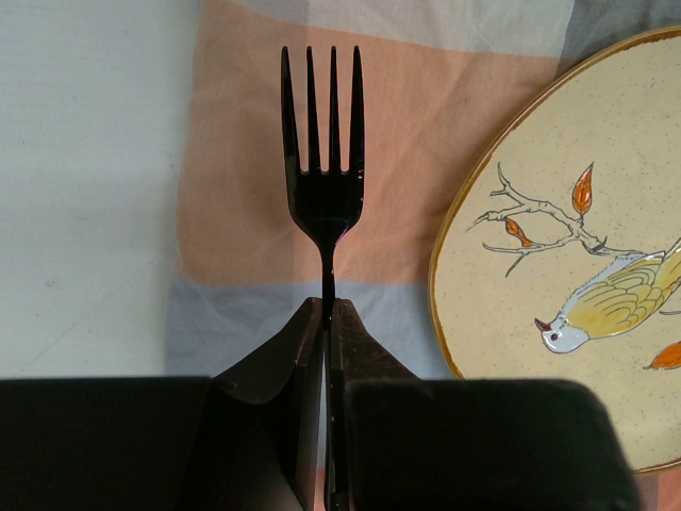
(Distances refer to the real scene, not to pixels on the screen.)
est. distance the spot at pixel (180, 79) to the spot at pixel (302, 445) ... 16.3cm
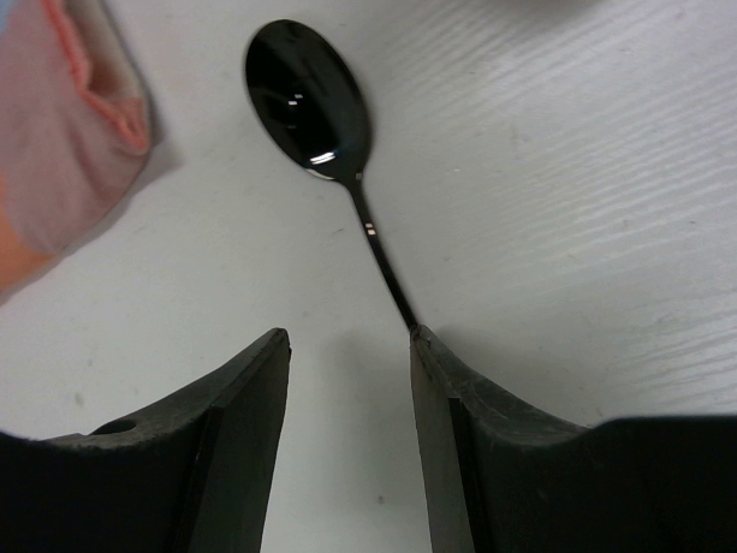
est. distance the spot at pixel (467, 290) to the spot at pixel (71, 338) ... 20.5cm
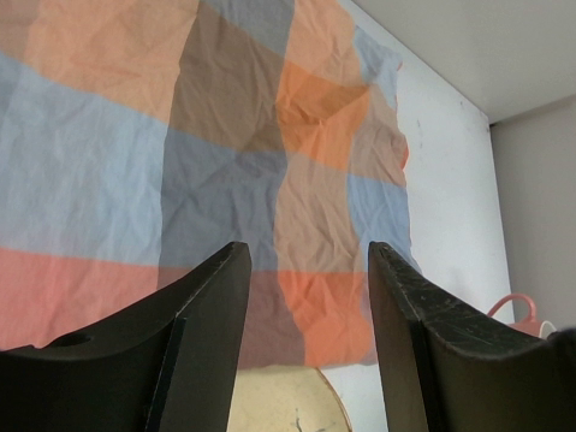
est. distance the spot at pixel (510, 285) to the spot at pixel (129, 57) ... 73.6cm
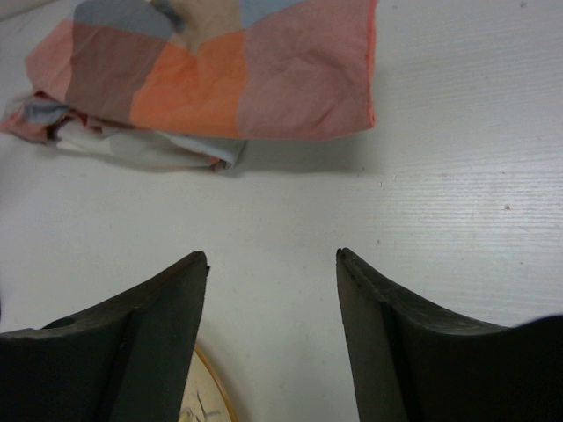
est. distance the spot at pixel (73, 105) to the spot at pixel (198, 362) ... 26.8cm
